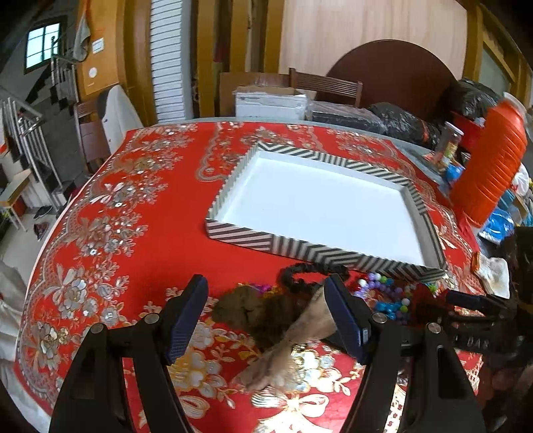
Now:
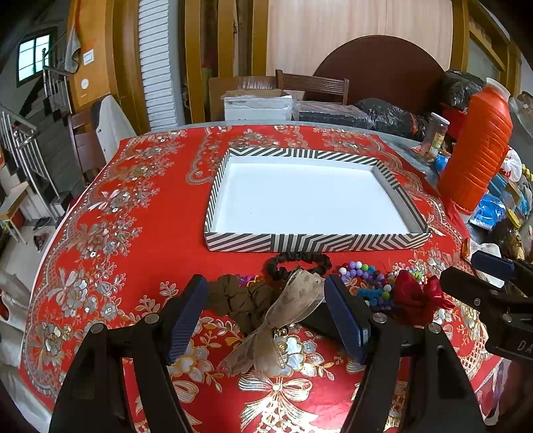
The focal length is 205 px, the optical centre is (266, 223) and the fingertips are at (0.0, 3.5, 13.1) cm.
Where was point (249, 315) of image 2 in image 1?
[266, 329]
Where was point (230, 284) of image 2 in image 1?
[249, 298]
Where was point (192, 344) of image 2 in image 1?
[203, 357]
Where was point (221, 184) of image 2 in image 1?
[238, 179]
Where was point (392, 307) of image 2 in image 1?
[408, 320]
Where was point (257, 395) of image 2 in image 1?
[271, 412]
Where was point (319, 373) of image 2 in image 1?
[336, 388]
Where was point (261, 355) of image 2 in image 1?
[277, 371]
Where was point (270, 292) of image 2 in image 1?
[292, 307]
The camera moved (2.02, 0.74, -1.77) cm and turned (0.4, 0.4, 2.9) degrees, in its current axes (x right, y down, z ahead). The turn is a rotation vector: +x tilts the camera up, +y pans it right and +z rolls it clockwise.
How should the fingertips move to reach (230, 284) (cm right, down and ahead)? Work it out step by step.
Match in image 1: (249, 298)
Lens distortion: small
With the camera's turn undone = (249, 298) rotated by (-0.4, -0.4, -2.9) degrees = (251, 300)
Parallax in x = 251 - 230 = 21 px
Pixels from centre = 251 - 266 = -15 px
Depth = (focal length · move right - pixels from centre · move ahead) / parallax = (205 · 2.02 - (-15) · (-1.77)) / 21 = (414.1 - 26.55) / 21 = 387.55 / 21 = 18.5 cm
Right of the camera ≈ -3.4 cm
Down from the camera ≈ 5.7 cm
Offset = (right, down, depth) - fingertips = (-3.4, 5.7, 18.5) - (0.0, 3.5, 13.1) = (-3.4, 2.2, 5.4) cm
If I closed now, would that point be between the fingertips? no
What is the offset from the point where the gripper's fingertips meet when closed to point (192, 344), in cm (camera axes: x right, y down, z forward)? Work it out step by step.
Match in image 1: (203, 357)
Lens distortion: too large to triangulate
Estimated depth ≈ 17.1 cm
Right of the camera ≈ -7.5 cm
Down from the camera ≈ 12.2 cm
Offset = (right, down, depth) - fingertips = (-7.5, 12.2, 17.1) - (0.0, 3.5, 13.1) = (-7.5, 8.7, 4.0) cm
If I closed now, would that point be between the fingertips? no
